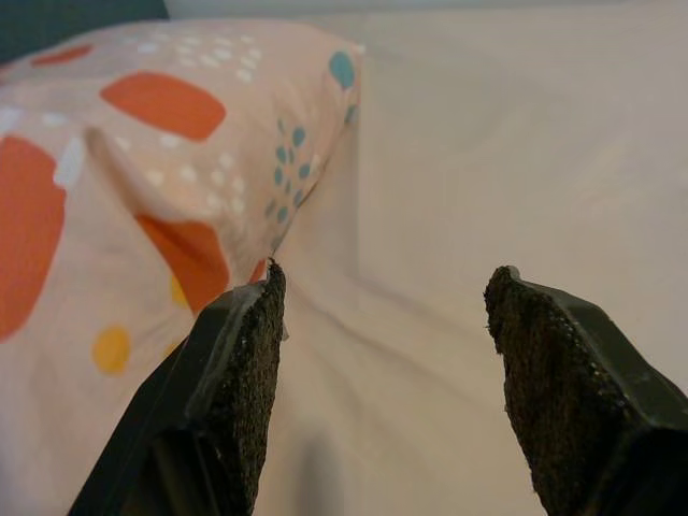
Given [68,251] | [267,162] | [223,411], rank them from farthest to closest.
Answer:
[267,162], [68,251], [223,411]

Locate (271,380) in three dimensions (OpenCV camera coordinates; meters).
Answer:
(-0.015, 0.027, 0.094)

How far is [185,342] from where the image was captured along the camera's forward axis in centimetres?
7.3

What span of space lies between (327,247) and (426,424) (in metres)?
0.156

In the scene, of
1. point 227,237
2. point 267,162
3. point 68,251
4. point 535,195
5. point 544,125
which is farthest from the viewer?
point 544,125

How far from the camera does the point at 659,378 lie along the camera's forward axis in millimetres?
64

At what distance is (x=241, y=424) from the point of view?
70 millimetres

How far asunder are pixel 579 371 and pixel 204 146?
0.201 metres

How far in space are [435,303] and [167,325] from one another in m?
0.180

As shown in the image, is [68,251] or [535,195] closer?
[68,251]

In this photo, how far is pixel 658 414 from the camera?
0.192 feet

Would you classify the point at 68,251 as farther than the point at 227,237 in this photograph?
No

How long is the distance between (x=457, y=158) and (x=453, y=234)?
0.365 ft

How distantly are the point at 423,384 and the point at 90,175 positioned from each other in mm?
194

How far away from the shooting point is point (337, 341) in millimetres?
279

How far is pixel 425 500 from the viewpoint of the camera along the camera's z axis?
0.687 feet

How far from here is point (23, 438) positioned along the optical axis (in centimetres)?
11.6

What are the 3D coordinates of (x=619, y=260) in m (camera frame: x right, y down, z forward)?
(0.193, 0.006, 0.307)

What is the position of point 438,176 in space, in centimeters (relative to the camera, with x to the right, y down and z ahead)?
(8.7, -6.8, 40.1)

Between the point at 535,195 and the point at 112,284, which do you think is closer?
the point at 112,284

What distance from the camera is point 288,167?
1.037 feet

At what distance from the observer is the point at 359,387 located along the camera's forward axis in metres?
0.255

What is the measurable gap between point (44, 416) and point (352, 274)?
22.1cm
